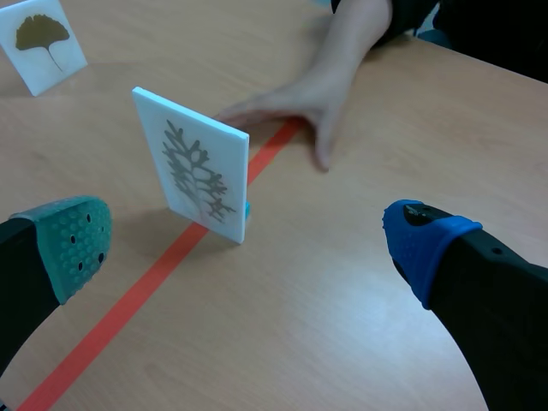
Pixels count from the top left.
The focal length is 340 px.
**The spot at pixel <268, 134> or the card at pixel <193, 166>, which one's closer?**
The card at pixel <193, 166>, it seems.

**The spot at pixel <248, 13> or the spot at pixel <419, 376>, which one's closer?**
The spot at pixel <419, 376>, it seems.

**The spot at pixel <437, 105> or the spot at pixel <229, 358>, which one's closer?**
The spot at pixel <229, 358>, it seems.

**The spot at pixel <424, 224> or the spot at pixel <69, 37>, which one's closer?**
The spot at pixel <424, 224>, it seems.

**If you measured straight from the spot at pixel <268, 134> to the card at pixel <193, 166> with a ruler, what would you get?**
I'd say 173 mm.

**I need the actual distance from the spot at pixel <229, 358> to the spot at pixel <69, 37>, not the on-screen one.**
I get 465 mm.

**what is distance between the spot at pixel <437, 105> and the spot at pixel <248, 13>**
Best guess: 364 mm.

